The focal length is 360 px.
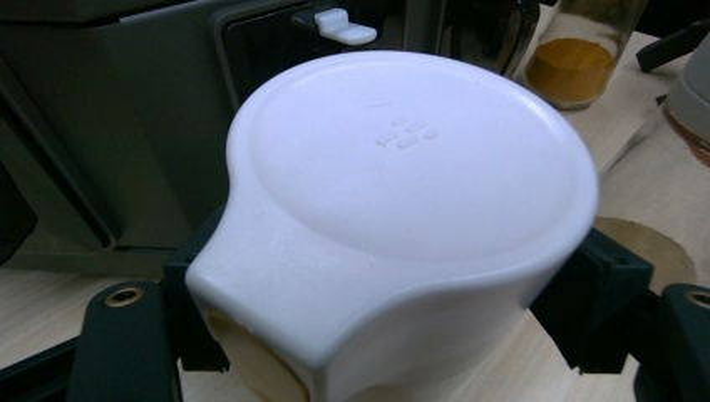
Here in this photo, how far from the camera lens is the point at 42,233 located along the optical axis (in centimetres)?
13.8

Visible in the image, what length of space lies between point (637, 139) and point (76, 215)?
0.200 m

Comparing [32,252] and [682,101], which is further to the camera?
[32,252]

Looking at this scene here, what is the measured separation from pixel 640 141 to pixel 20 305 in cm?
25.4

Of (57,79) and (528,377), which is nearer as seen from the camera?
(57,79)

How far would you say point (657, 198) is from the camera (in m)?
0.123

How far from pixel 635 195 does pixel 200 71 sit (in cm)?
15.2

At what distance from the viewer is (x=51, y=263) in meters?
0.156

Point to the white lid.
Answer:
[409, 193]

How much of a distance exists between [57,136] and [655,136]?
0.193m

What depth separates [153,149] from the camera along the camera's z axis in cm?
10.9

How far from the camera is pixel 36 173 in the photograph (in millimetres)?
110

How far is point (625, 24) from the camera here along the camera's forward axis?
9.75 inches

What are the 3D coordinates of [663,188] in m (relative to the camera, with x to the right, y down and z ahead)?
(0.103, -0.004, 0.121)

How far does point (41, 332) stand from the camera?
0.145m

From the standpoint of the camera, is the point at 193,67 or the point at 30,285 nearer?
the point at 193,67

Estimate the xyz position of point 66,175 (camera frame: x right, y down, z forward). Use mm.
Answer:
(-91, -8, 113)

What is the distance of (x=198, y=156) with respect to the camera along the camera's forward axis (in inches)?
4.76
